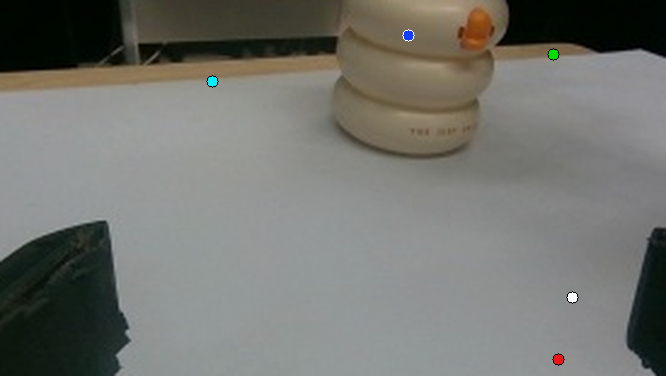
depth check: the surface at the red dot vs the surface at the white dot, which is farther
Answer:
the surface at the white dot
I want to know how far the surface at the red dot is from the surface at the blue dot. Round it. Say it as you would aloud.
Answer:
seven inches
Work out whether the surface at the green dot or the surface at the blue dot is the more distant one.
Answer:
the surface at the green dot
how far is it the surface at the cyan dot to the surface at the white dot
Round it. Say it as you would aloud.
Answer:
twelve inches
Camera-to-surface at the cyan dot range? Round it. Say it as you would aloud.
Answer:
seventeen inches
